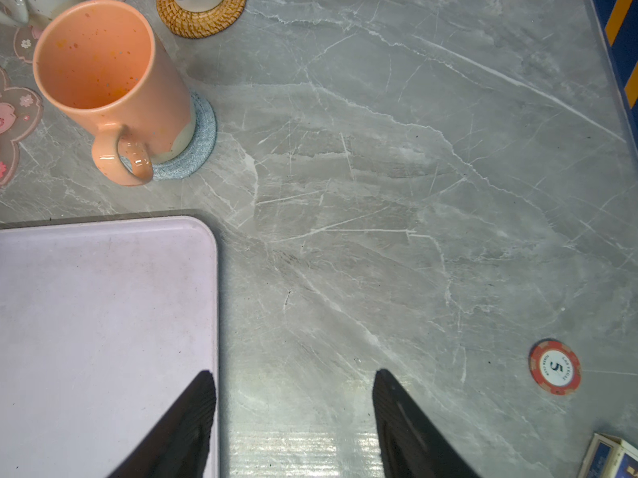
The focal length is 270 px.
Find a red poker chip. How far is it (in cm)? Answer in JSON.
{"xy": [555, 365], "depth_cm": 22.7}
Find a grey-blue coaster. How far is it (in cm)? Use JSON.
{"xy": [178, 168], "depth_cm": 27.6}
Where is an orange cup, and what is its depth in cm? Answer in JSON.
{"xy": [103, 65], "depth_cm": 24.0}
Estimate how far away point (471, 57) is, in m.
0.293
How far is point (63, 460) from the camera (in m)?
0.230
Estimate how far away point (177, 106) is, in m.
0.229
